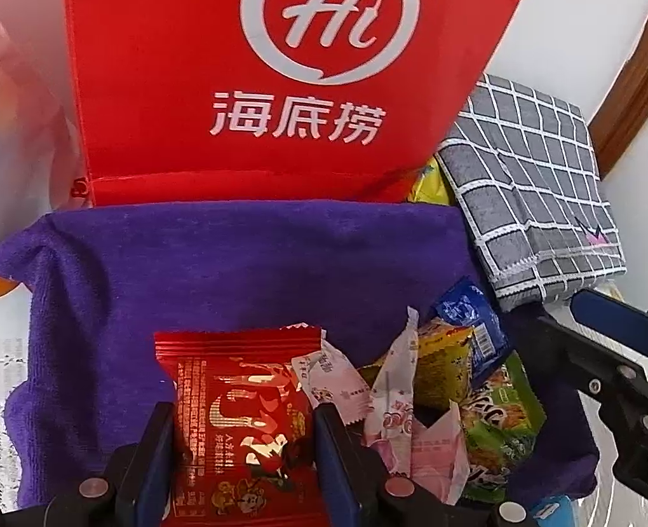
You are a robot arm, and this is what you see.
I want to know how far the surface at (x=338, y=368) is from the red packet near (x=244, y=438). (Unit: cm) 9.1
For this image, determine the depth of the red packet near (x=244, y=438). (Unit: cm) 9.3
How do the surface at (x=468, y=167) and the surface at (x=449, y=419) compare, which is closer to the camera? surface at (x=449, y=419)
Is the surface at (x=27, y=128) nearer the camera than the surface at (x=550, y=449), or is it the reverse? surface at (x=27, y=128)
By how much does the camera's distance to the surface at (x=411, y=462) exceed its distance to the surface at (x=154, y=429) in cm? 7.0
What is the depth value of the surface at (x=338, y=368) in cm? 17.9
Estimate the true distance between the surface at (x=411, y=462) and the surface at (x=468, y=167). (Unit: cm) 21.9
